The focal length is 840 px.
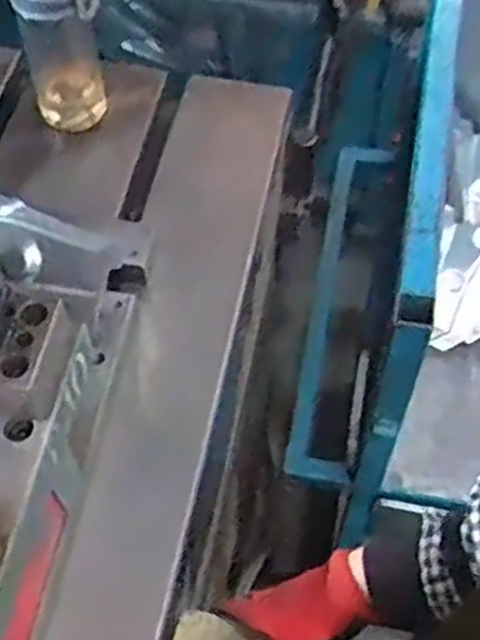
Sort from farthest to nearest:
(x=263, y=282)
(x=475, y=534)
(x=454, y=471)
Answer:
(x=454, y=471), (x=263, y=282), (x=475, y=534)

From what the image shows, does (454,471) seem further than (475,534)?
Yes

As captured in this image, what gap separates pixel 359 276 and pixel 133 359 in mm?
1075

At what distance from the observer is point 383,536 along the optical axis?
1132mm

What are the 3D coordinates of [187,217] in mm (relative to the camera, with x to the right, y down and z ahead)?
(-53, -102, 855)

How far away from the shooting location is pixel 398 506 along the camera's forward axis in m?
1.11

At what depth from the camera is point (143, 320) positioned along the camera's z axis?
748 millimetres

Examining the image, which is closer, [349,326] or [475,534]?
[475,534]

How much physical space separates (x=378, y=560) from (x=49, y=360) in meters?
0.74

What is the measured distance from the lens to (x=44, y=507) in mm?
581

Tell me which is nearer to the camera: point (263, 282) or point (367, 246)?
point (263, 282)

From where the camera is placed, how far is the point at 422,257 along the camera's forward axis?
33.61 inches

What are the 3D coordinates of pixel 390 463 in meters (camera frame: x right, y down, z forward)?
(0.197, 0.188, 1.088)

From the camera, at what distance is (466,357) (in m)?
1.22

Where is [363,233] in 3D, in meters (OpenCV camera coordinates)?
(0.245, -0.172, 1.689)

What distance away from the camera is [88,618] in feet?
2.02

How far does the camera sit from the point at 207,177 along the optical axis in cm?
86.0

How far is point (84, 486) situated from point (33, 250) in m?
0.19

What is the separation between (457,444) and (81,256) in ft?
2.20

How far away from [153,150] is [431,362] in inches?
21.62

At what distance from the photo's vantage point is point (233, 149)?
0.88m

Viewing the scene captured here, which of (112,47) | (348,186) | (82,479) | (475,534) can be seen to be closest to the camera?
(475,534)

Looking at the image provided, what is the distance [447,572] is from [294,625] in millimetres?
125
